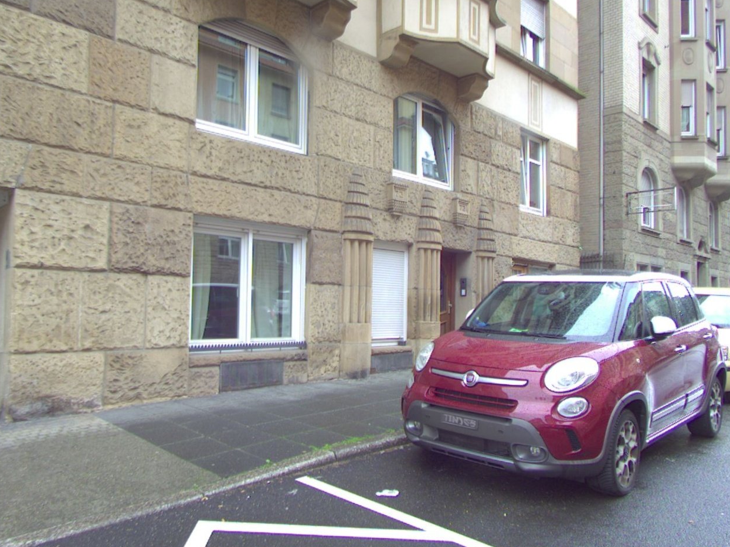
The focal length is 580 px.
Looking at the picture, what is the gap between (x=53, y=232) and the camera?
5.70m

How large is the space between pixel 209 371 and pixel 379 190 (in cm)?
415

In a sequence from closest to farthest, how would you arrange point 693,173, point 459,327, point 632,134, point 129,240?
1. point 459,327
2. point 129,240
3. point 632,134
4. point 693,173

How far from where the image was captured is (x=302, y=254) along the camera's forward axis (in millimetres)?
8563

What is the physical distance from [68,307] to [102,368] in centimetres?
75

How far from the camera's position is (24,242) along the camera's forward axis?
5.48 metres

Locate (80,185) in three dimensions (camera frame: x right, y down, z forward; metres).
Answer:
(-3.05, -0.91, 5.93)

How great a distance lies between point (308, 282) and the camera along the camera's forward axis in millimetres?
8517

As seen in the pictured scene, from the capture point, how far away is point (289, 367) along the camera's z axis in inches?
319

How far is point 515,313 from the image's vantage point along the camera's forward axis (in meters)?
6.65

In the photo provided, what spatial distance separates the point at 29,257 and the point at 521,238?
33.4 feet

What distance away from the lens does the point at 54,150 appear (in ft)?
18.7

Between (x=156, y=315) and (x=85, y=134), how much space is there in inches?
82.9

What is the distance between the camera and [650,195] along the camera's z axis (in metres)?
19.7

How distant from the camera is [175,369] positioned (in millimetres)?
6783

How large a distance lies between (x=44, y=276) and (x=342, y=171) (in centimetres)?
468

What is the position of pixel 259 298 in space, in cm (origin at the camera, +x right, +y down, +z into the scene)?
(-160, 37, 864)

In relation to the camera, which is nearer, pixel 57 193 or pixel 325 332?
pixel 57 193

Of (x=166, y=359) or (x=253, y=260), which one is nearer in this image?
(x=166, y=359)

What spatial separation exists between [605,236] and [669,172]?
14.3 ft

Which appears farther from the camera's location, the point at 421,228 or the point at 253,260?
the point at 421,228

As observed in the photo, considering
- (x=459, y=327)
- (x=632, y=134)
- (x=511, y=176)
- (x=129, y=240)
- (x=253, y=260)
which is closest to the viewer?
(x=459, y=327)

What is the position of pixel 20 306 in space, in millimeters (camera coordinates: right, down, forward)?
(-3464, 313, 5458)
